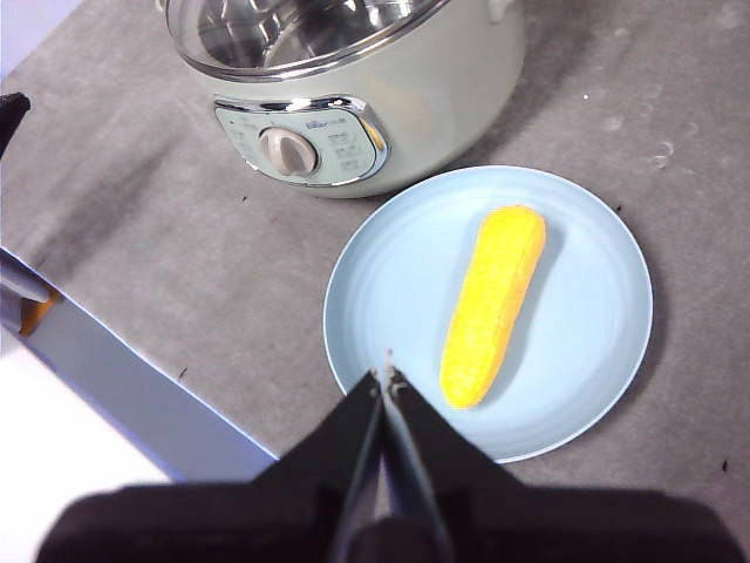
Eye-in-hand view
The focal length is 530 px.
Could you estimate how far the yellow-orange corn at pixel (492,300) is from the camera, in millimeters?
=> 307 millimeters
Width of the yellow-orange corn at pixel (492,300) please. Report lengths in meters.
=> 0.038 meters
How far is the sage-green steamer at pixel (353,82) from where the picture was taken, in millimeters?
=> 310 millimeters
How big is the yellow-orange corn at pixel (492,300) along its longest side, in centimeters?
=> 13.0 centimeters
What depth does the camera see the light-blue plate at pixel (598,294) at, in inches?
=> 12.8 inches
